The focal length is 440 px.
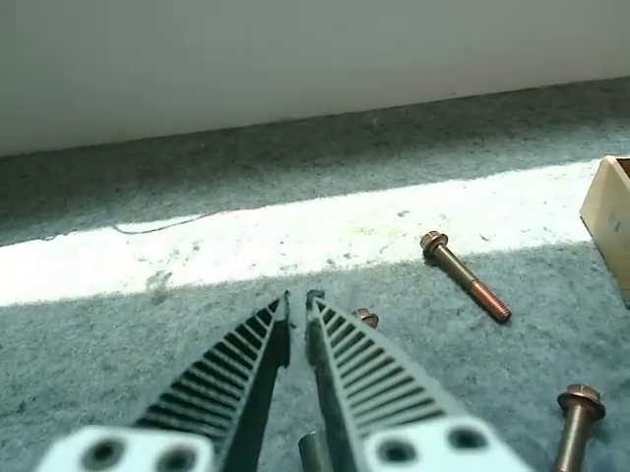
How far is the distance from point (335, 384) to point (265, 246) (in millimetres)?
245

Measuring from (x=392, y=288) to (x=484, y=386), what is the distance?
81 millimetres

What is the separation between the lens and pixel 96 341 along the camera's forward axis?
275 mm

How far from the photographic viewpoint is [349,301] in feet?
0.936

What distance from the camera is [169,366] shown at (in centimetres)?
25.9

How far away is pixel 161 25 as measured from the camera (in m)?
0.396

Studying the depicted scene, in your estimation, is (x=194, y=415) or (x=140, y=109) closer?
(x=194, y=415)

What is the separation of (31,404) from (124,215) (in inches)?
6.40

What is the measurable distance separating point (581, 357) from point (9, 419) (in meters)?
0.315

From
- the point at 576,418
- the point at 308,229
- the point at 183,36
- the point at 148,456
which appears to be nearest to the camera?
the point at 148,456

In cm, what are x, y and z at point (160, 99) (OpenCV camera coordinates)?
(-15.2, -13.4, 43.8)

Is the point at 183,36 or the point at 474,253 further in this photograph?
the point at 183,36

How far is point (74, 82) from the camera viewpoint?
0.417 m

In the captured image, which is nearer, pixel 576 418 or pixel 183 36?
pixel 576 418

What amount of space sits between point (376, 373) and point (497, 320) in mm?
204

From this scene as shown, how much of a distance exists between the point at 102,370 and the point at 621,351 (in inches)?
11.60

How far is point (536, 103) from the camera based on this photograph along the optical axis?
1.506 feet

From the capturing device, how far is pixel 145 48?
0.406m

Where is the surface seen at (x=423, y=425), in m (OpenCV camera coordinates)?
(0.018, 0.031, 0.073)

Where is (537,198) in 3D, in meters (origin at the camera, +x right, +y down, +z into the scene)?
(0.174, -0.029, 0.349)

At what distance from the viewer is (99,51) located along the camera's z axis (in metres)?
0.403

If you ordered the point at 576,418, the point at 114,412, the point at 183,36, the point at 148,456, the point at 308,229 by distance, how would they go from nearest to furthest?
the point at 148,456 < the point at 576,418 < the point at 114,412 < the point at 308,229 < the point at 183,36

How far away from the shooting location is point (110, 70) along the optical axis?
16.34 inches
